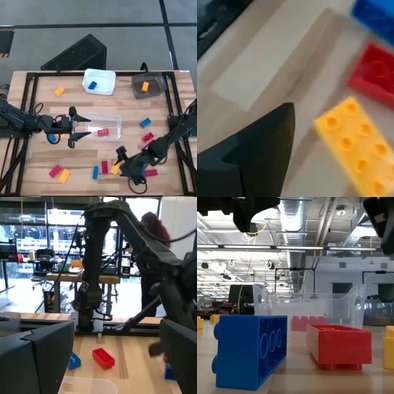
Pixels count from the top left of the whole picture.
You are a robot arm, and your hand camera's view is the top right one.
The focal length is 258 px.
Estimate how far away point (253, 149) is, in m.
0.065
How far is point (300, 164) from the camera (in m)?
0.171
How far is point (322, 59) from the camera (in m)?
0.202
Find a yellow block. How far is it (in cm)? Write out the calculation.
Pixel: (362, 150)
Edge pixels: (330, 110), (392, 194)
Apparent span = √((392 − 330)² + (194 − 110)²) = 104 px
True span ≈ 6.3 cm
Distance = focal length × true span ÷ apparent span = 258 × 6.3 ÷ 104 = 15.6 cm
